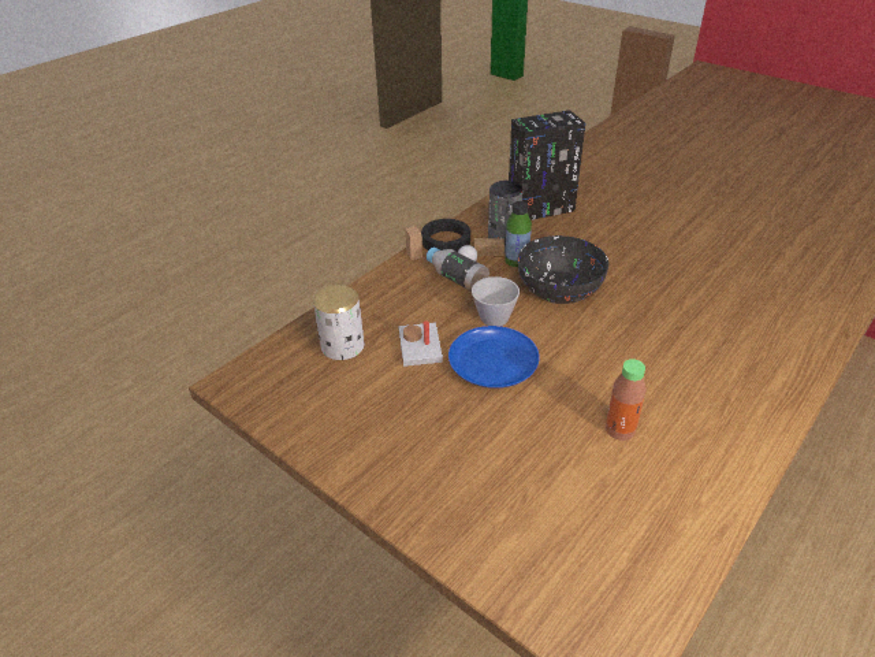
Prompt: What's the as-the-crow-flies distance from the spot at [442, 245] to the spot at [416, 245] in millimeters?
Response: 55

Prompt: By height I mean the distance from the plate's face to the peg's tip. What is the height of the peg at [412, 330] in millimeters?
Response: 11

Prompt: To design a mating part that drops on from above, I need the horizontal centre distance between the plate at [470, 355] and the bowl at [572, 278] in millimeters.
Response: 246

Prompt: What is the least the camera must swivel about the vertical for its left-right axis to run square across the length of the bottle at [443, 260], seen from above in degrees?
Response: 45

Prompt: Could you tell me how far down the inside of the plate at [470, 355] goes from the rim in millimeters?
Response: 15

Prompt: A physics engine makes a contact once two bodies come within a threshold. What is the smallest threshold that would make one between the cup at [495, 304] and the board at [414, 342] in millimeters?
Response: 77

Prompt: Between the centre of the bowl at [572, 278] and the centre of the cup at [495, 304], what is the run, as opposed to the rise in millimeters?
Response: 154

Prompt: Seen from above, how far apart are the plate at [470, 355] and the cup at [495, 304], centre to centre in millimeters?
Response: 120

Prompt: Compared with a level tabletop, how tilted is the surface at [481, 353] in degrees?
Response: 0

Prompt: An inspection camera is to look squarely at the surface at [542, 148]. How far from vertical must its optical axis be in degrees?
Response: 90

